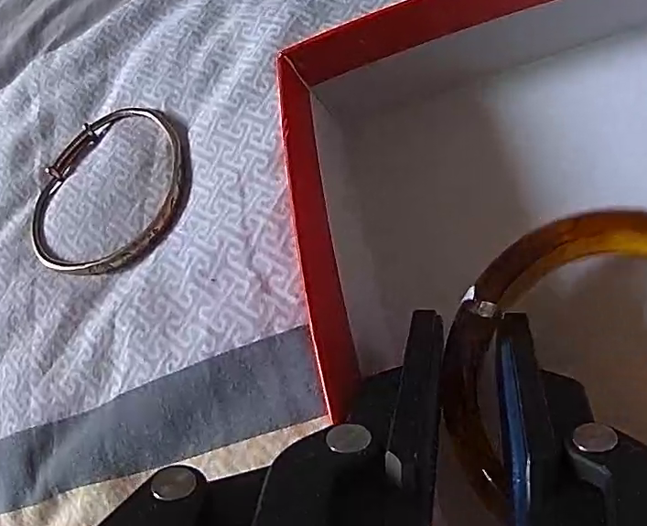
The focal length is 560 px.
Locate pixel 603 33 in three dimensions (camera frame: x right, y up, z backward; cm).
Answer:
(8.2, 6.8, -14.3)

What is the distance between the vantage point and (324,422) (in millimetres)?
132

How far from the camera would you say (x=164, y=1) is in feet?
0.767

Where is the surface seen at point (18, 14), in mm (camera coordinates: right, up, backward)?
(-202, 141, -293)

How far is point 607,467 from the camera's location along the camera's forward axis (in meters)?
0.067

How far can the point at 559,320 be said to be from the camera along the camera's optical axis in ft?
0.398

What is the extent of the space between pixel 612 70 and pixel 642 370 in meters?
0.088

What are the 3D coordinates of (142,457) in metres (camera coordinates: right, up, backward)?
(-0.053, -0.055, -0.147)

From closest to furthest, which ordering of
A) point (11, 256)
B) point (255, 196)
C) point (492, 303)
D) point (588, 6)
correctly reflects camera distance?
1. point (492, 303)
2. point (588, 6)
3. point (255, 196)
4. point (11, 256)

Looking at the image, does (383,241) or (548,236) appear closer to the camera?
(548,236)

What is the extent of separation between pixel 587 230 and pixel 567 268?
0.042 ft

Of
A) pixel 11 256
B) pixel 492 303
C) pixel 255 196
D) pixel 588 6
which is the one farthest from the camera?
pixel 11 256

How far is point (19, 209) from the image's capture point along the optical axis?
0.211 m

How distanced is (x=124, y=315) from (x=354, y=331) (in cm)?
8.3

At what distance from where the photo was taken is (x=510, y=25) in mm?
138

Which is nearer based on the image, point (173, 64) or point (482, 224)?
point (482, 224)

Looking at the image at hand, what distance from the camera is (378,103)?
0.159 m

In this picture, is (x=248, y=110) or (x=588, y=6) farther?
(x=248, y=110)

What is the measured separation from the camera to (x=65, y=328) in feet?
0.578

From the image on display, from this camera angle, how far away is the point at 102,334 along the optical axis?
17.0 centimetres

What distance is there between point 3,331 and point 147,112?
100mm

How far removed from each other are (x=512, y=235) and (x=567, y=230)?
0.071 ft

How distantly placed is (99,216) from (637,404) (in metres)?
0.177
